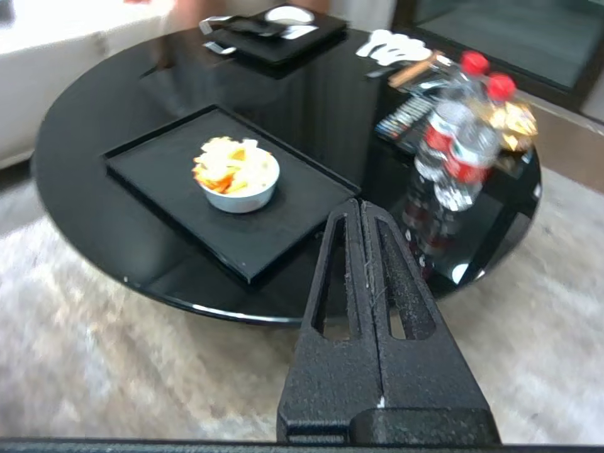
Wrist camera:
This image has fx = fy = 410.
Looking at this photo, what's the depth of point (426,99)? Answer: 861 mm
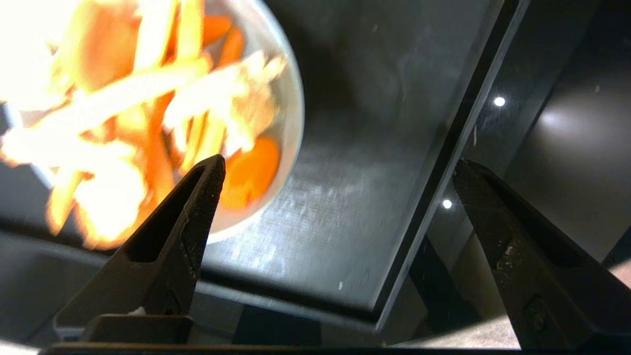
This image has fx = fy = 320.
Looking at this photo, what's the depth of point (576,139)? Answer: 175 mm
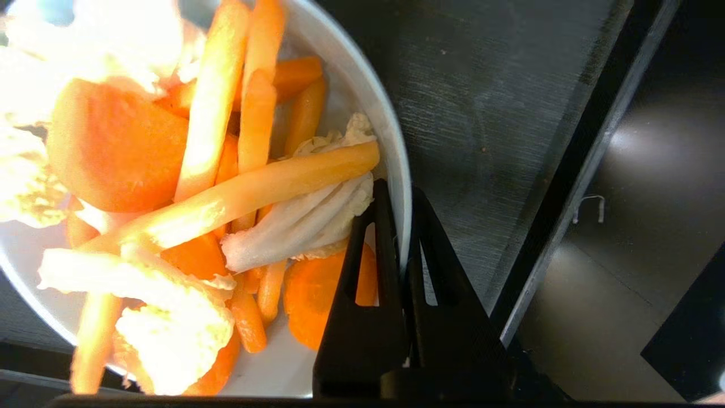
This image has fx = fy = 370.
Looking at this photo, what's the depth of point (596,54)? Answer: 120 mm
